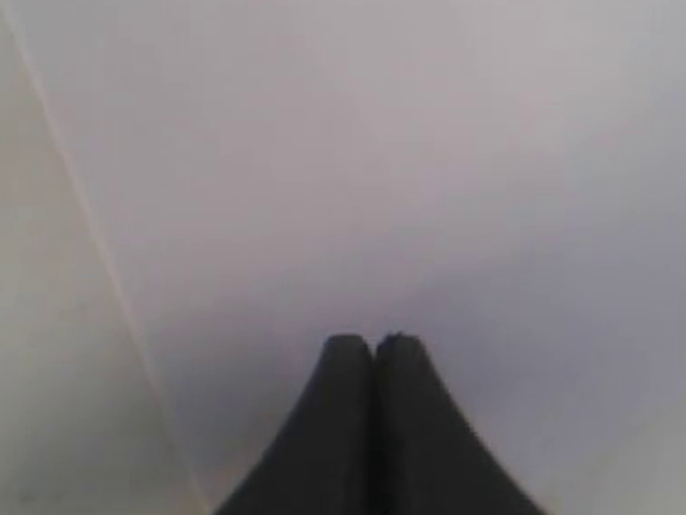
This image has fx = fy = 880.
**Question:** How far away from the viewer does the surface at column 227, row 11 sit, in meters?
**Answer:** Somewhere near 0.123 meters.

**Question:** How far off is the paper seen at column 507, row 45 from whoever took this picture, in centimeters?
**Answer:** Around 14.5 centimeters.

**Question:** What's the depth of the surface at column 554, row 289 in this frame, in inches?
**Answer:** The surface at column 554, row 289 sits about 5.9 inches away.

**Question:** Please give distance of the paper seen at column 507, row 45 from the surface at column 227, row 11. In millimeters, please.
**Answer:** They're about 49 millimeters apart.

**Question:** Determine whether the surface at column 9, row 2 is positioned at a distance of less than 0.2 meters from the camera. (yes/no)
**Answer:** Yes

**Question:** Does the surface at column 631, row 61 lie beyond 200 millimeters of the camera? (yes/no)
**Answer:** No

